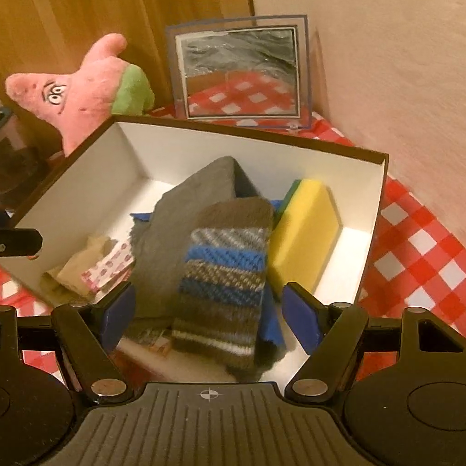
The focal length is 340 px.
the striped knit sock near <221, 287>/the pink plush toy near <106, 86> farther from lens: the pink plush toy
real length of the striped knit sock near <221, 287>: 0.138 m
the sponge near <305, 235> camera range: 0.304 m
